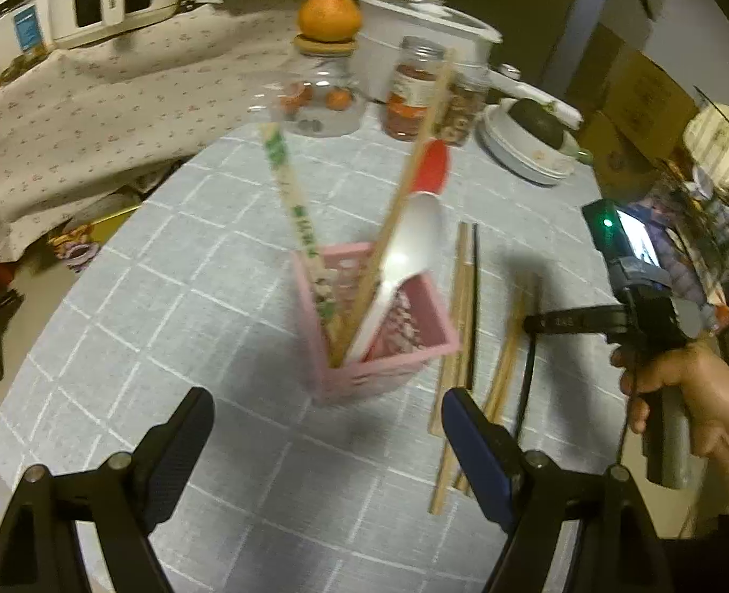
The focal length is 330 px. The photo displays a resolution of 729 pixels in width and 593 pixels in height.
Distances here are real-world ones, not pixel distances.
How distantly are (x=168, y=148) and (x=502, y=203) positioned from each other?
1.760ft

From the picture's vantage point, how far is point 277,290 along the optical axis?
0.27m

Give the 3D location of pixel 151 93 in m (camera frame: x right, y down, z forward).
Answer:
(-0.345, -0.350, 0.391)

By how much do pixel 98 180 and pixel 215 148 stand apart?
10.43 inches

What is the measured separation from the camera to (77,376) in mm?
194

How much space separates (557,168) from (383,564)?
0.52 m

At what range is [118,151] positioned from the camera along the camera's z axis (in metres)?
0.40

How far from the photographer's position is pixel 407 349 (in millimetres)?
220

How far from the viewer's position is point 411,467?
0.22m

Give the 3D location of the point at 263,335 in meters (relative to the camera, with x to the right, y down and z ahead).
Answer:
(-0.080, 0.031, 0.252)

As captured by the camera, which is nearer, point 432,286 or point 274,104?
point 432,286

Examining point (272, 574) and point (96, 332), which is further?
point (96, 332)

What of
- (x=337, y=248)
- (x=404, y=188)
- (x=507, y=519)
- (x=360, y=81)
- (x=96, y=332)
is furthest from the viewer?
(x=360, y=81)

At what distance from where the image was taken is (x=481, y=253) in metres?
0.34

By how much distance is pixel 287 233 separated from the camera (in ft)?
1.00

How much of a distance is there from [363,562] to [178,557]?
13.5 cm

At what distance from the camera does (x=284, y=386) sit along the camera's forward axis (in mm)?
236

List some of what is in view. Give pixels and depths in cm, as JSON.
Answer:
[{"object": "white spoon", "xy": [406, 251], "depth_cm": 18.3}, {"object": "pink holder", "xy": [379, 321], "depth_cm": 19.5}, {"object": "red-headed utensil", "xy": [431, 168], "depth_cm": 17.9}]
